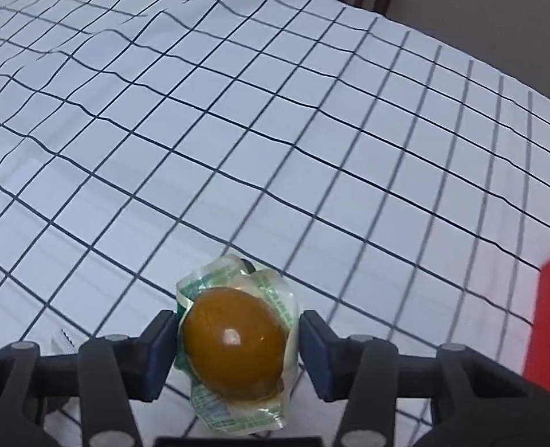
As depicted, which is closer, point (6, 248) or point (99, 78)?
point (6, 248)

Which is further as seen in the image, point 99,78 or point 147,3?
point 147,3

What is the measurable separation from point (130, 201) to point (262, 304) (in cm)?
17.8

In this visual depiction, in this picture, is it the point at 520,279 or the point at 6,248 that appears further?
the point at 520,279

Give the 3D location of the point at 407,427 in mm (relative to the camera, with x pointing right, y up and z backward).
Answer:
(75, -113, -210)

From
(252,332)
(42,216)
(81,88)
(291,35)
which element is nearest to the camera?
(252,332)

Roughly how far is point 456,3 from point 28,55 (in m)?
0.989

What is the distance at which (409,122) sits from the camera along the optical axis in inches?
13.34

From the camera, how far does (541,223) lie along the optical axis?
299 millimetres

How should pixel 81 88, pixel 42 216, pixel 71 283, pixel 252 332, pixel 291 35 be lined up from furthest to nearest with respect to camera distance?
pixel 291 35, pixel 81 88, pixel 42 216, pixel 71 283, pixel 252 332

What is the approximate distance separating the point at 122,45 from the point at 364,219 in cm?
26.9

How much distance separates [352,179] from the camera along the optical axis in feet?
0.986

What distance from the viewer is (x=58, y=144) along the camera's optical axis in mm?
292

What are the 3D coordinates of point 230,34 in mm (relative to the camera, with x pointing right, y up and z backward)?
(-41, 180, -378)

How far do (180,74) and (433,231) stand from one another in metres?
0.240

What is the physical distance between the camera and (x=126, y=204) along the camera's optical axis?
27.2 centimetres

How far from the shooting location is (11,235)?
248mm

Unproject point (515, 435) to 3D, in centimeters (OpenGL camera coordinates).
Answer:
(3.9, -3.4, -5.4)

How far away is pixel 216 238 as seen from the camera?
26.5cm

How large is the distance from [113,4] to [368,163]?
324 millimetres

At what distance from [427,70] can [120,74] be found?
289 millimetres

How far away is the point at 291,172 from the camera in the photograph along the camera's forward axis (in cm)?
29.8

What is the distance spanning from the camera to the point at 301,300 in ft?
0.819
